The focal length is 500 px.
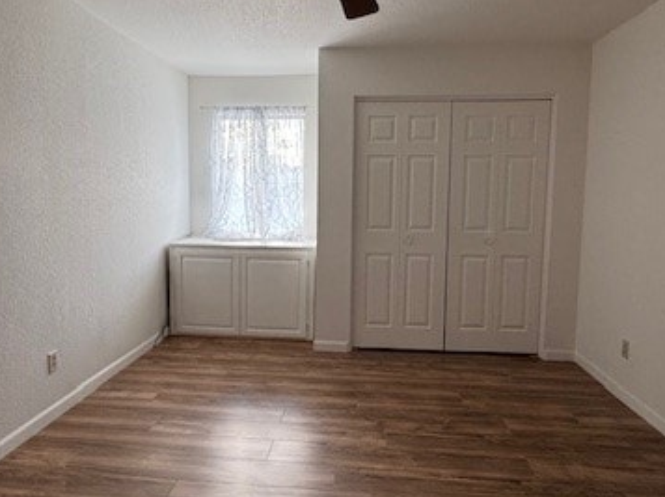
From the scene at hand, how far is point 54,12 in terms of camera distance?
103 inches

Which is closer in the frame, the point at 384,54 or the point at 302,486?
the point at 302,486

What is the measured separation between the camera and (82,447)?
96.0 inches

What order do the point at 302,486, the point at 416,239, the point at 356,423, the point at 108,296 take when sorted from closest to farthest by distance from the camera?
the point at 302,486 → the point at 356,423 → the point at 108,296 → the point at 416,239

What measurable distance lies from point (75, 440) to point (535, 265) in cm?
331

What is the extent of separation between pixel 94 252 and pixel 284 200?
1.90m

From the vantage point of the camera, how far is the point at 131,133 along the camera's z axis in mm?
3562

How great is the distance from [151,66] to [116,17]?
0.79 m

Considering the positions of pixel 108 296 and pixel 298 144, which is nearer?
pixel 108 296

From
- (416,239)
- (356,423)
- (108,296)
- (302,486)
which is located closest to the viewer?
(302,486)

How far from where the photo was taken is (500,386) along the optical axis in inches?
132

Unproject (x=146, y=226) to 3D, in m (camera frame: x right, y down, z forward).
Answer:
(-1.48, -0.18, 3.88)

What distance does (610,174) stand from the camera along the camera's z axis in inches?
133

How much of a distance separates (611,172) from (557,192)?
0.45m

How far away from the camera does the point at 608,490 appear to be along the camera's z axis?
2186mm

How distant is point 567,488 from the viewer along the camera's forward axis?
219cm

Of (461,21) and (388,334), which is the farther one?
(388,334)

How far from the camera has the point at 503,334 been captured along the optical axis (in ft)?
13.1

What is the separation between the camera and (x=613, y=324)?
329 cm

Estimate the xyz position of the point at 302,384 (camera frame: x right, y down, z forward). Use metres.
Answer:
(-0.20, 0.90, 3.32)

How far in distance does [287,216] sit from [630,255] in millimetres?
2729

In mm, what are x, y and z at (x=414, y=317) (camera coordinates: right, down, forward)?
(649, 549, 4027)

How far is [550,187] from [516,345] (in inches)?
49.4
